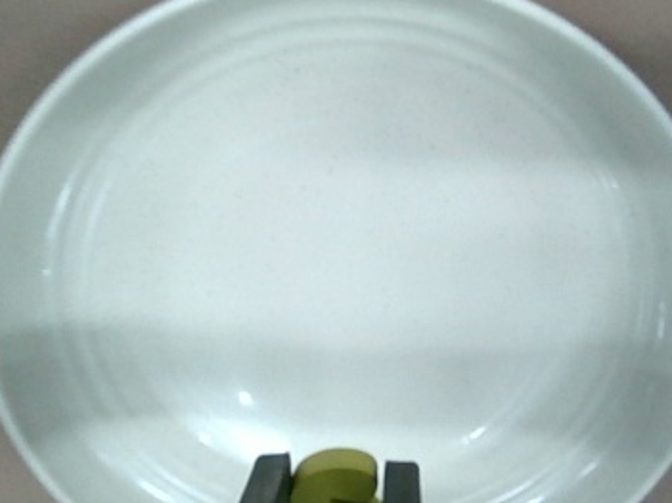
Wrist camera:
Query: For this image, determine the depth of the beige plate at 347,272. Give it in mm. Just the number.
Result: 213
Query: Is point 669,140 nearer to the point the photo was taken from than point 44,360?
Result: yes
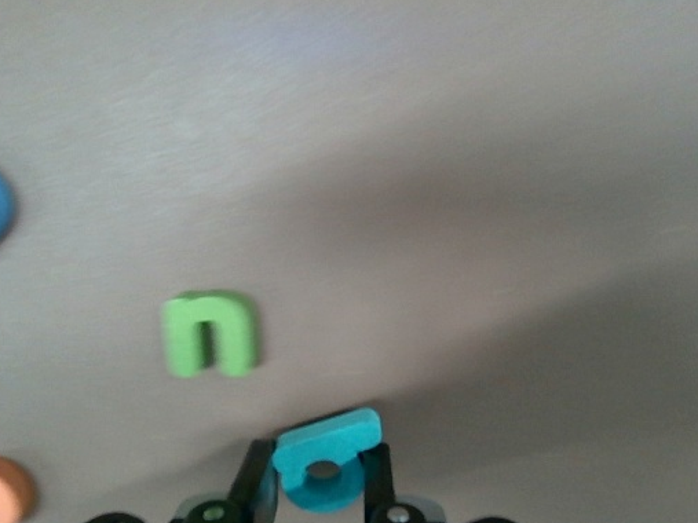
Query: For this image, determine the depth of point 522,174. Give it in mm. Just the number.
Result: 149
